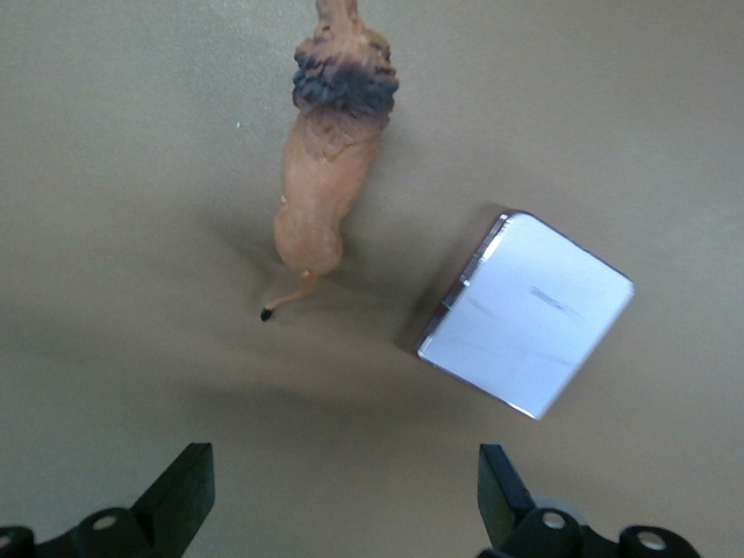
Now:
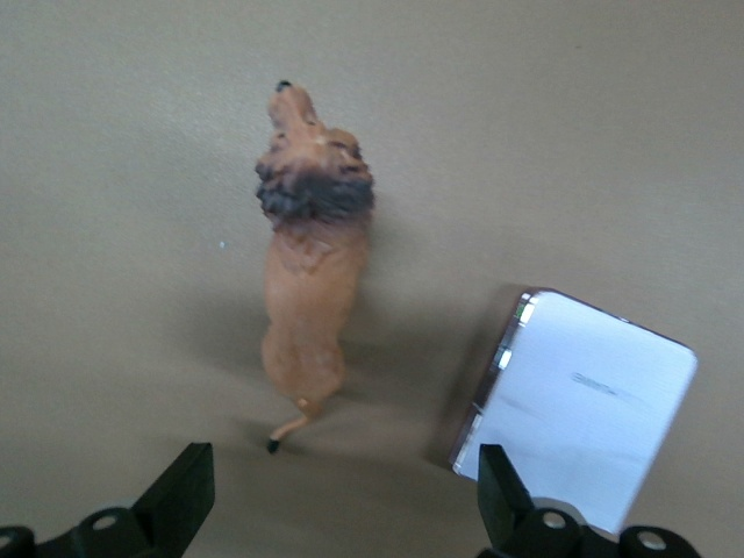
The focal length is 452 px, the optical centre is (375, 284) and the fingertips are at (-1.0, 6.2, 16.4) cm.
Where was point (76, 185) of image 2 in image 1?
[97, 40]
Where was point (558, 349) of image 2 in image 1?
[524, 265]
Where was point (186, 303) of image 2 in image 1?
[198, 176]
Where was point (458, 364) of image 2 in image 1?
[435, 266]
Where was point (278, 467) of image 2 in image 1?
[268, 335]
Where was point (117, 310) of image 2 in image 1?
[131, 173]
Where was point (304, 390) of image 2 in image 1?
[310, 263]
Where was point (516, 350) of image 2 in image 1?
[489, 261]
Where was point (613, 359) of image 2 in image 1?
[566, 280]
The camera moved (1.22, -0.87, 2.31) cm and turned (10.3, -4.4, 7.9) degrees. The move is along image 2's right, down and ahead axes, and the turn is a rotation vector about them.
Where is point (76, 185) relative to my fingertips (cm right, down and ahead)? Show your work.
In image 1: (97, 40)
Lens distortion: small
With the camera's turn undone = (97, 40) rotated by (-10.3, 4.4, -7.9) degrees = (137, 177)
Disparity in x = 137 - 76 = 61 px
Pixels from centre = 137 - 375 = -238 px
Depth = (focal length * move right - pixels from centre * move ahead) / disparity = (452 * 1.22 - (-238) * 2.31) / 61 = (551.44 - (-549.78)) / 61 = 1101.22 / 61 = 18.1 cm
Right of the camera: about -12.2 cm
Down from the camera: about -4.0 cm
Offset = (right, down, depth) - fingertips = (-12.2, -4.0, 18.1) - (-1.0, 6.2, 16.4) = (-11.2, -10.2, 1.7) cm
Is that point where the fingertips would close? no
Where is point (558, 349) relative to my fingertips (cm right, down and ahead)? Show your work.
In image 1: (524, 265)
Lens distortion: small
With the camera's turn undone = (524, 265) rotated by (-10.3, 4.4, -7.9) degrees = (566, 323)
Disparity in y = 323 - 349 = -26 px
Pixels from centre = 323 - 284 = 39 px
Depth = (focal length * move down - pixels from centre * move ahead) / disparity = (452 * (-0.87) - 39 * 2.31) / (-26) = (-393.24 - 90.09) / (-26) = -483.33 / (-26) = 18.6 cm
Right of the camera = (x - centre x) * depth / focal length = (558 - 375) * 18.6 / 452 = 7.5 cm
Down from the camera = (y - centre y) * depth / focal length = (349 - 284) * 18.6 / 452 = 2.7 cm
Offset = (right, down, depth) - fingertips = (7.5, 2.7, 18.6) - (-1.0, 6.2, 16.4) = (8.5, -3.5, 2.2) cm
Is that point where the fingertips would close? no
